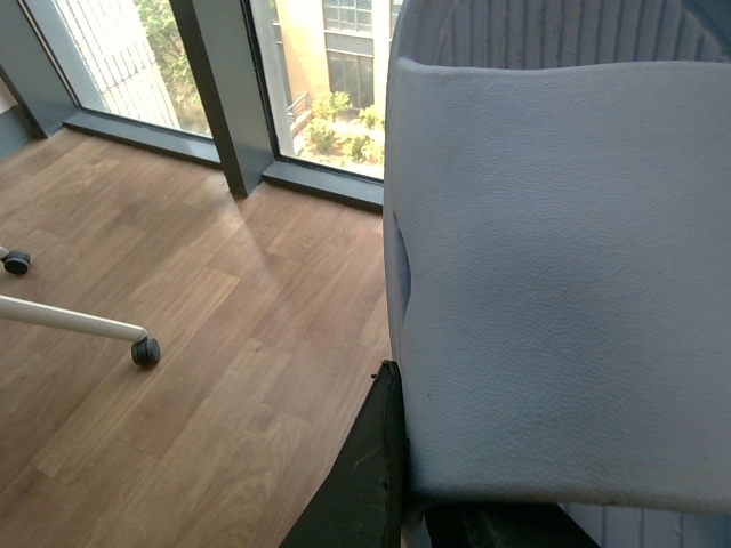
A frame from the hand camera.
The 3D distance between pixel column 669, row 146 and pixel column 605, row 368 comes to 1.4 inches.
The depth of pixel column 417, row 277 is 3.1 inches.
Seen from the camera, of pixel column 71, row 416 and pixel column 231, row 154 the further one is pixel column 231, row 154.
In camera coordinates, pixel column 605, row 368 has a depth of 2.4 inches.
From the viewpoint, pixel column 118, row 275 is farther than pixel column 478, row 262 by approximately 38.7 inches.
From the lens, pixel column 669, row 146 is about 2.7 inches away.
